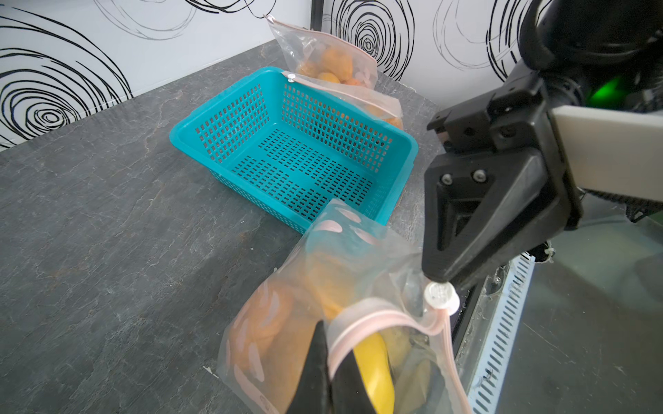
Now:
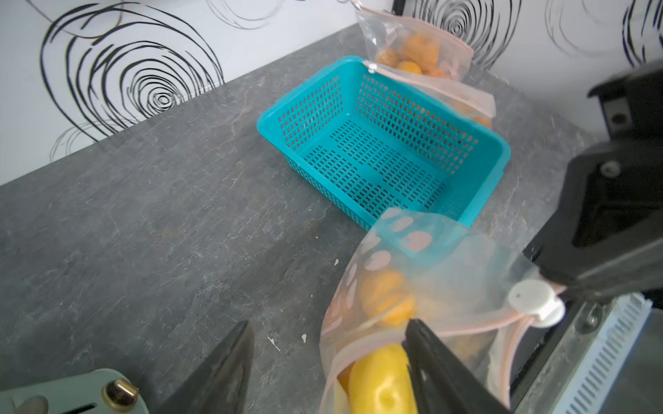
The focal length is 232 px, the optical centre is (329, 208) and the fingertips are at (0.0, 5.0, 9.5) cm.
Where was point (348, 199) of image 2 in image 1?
[280, 206]
